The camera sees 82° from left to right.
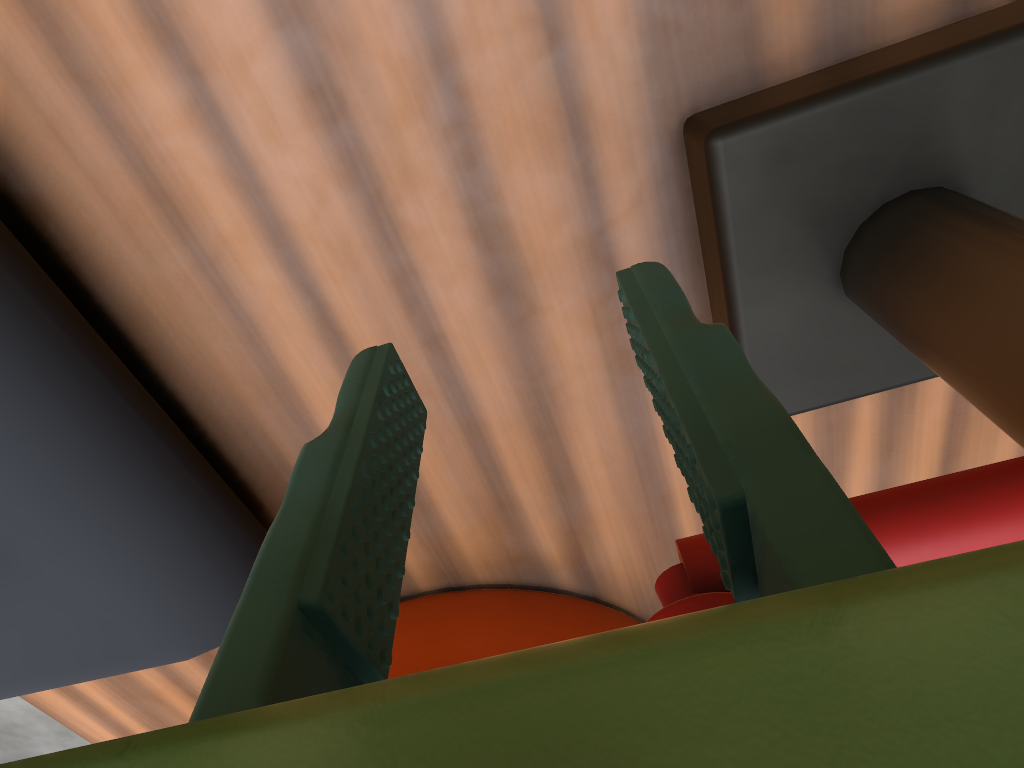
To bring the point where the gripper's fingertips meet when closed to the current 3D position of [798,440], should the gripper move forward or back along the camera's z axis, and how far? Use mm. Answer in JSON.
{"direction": "back", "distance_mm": 73}

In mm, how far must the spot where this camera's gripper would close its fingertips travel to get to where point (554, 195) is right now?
144

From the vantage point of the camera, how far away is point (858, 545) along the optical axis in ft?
0.195

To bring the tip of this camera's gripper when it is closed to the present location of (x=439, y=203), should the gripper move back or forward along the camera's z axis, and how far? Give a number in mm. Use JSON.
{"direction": "forward", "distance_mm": 123}

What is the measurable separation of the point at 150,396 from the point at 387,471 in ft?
0.777

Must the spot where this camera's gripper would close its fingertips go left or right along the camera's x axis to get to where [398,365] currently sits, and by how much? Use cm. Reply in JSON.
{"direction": "left", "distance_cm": 2.6}

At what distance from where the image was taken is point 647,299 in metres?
0.113

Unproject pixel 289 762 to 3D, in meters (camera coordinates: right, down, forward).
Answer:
(-0.018, 0.030, 0.047)

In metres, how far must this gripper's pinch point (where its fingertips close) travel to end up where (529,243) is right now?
0.145

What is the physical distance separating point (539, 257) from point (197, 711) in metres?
0.243

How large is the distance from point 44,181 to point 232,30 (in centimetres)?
11.2

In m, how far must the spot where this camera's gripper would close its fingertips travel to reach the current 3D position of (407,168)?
0.148

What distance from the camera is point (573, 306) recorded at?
0.300 meters

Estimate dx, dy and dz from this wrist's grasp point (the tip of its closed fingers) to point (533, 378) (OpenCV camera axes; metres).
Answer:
(0.011, 0.011, 0.178)

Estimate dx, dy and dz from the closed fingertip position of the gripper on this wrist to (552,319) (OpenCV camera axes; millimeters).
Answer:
(21, -19, 158)

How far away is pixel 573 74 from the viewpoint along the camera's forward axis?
0.791ft

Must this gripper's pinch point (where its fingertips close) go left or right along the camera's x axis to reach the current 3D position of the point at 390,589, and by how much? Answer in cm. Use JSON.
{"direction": "left", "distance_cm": 2.1}

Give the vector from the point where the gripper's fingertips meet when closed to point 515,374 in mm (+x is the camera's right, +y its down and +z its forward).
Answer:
(2, 9, 176)

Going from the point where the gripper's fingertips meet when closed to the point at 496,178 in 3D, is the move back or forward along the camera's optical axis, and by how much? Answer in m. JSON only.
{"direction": "forward", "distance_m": 0.118}

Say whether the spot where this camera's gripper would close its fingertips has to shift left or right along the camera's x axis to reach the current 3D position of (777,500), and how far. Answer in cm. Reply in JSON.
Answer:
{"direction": "right", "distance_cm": 3.0}
